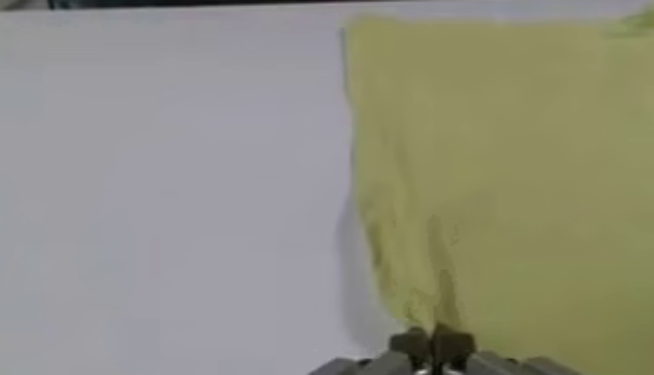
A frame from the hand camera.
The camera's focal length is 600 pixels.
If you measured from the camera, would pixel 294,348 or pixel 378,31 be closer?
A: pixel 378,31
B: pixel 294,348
B
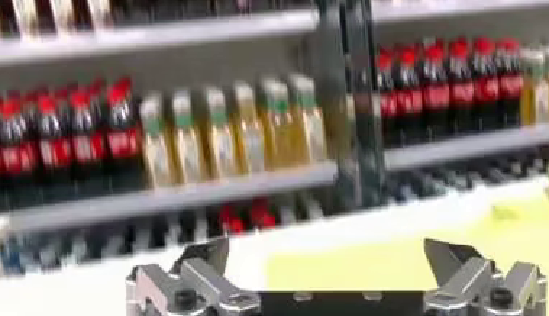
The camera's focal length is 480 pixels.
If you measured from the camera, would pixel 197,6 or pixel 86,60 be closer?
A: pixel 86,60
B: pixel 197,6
B
